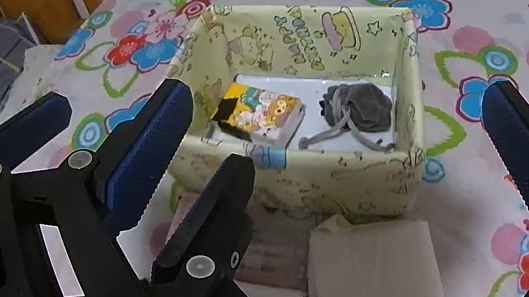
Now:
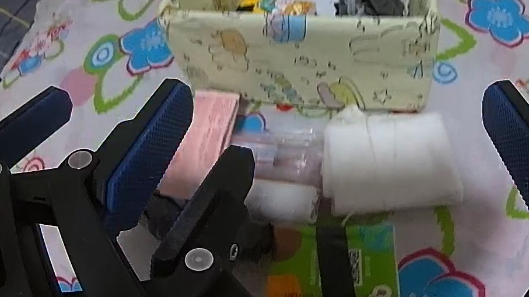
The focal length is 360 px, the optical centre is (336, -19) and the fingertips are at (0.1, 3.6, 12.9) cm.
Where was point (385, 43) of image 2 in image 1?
[368, 174]
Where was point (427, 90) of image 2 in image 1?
[412, 199]
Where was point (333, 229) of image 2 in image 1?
out of view
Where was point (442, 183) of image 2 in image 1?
[424, 289]
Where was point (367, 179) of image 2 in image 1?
[350, 286]
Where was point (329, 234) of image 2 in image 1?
out of view
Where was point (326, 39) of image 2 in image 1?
[307, 169]
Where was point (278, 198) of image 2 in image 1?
out of view
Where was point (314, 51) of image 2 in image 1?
[296, 176]
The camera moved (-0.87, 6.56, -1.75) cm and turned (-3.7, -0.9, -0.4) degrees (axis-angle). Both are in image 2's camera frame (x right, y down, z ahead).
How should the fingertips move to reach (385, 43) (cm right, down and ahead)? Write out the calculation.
Same point in image 1: (368, 174)
Lens distortion: too large to triangulate
Depth by eye ≈ 21.9 cm
Right of the camera = (x - centre x) * depth / focal length = (385 - 336) * 21.9 / 360 = 3.0 cm
Down from the camera = (y - centre y) * depth / focal length = (43 - (-19)) * 21.9 / 360 = 3.8 cm
Offset = (right, down, depth) - fingertips = (3.0, 3.8, 21.9) - (0.1, 3.6, 12.9) = (2.9, 0.2, 9.0) cm
Between the fingers? no
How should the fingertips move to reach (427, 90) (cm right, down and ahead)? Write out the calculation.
Same point in image 1: (412, 199)
Lens distortion: too large to triangulate
Depth by eye ≈ 24.5 cm
Right of the camera ≈ 6.5 cm
Down from the camera ≈ 7.8 cm
Offset = (right, down, depth) - fingertips = (6.5, 7.8, 24.5) - (0.1, 3.6, 12.9) = (6.4, 4.2, 11.6) cm
Between the fingers? no
